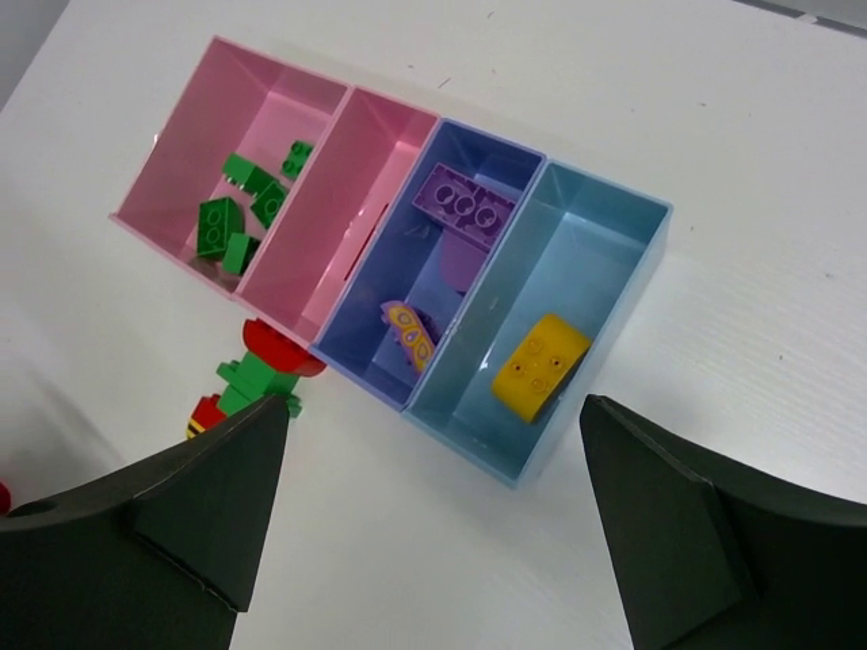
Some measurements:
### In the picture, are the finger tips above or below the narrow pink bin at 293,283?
Below

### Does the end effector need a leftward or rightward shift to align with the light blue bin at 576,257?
Right

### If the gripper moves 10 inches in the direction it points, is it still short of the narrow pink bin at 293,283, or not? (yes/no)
No

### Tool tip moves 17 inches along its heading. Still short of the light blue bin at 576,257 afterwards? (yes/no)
No

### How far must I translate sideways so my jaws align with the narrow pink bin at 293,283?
Left: 4.2 inches

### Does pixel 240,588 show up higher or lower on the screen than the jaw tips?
Lower

